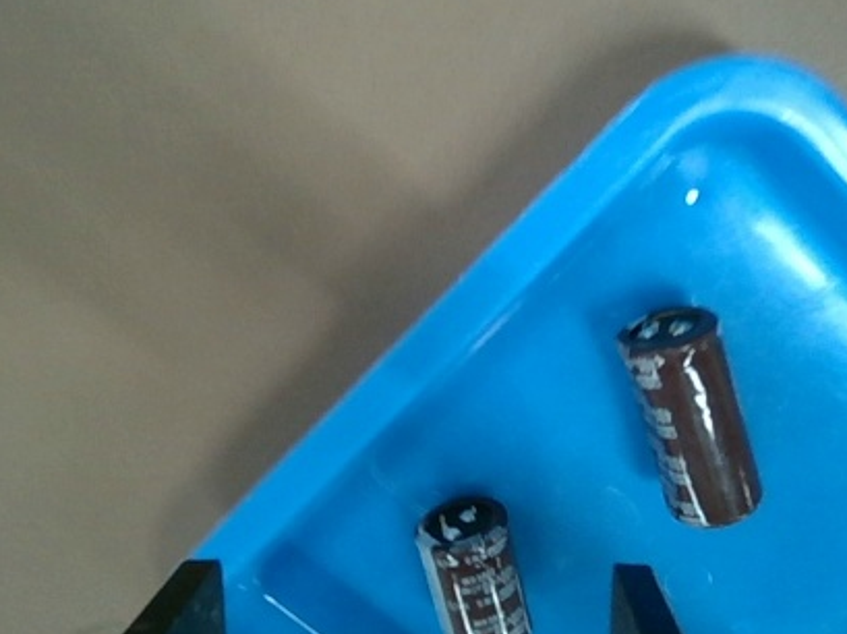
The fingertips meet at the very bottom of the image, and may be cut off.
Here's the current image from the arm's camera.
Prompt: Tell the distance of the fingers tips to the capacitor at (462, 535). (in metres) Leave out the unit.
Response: 0.085

